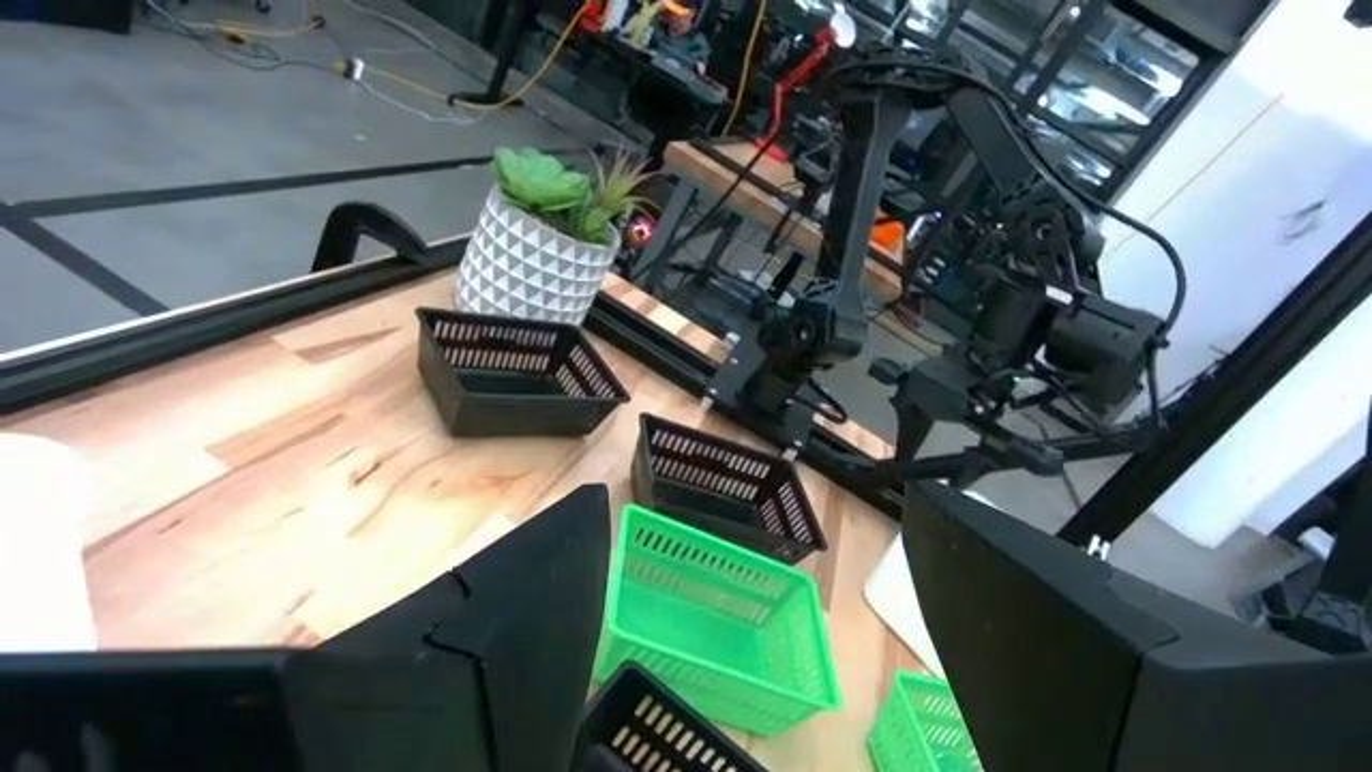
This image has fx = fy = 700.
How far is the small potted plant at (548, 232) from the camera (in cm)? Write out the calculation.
Actual span ≈ 12.7 cm
Opposite edges: (482, 212), (615, 253)
Span in the image = √((615 − 482)² + (253 − 212)²) = 139 px
Distance from the camera = focal length × actual span / span in the image = 700 × 12.7 / 139 = 64.0 cm
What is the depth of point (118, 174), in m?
2.092
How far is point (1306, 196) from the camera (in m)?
3.541
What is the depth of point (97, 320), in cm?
159.7
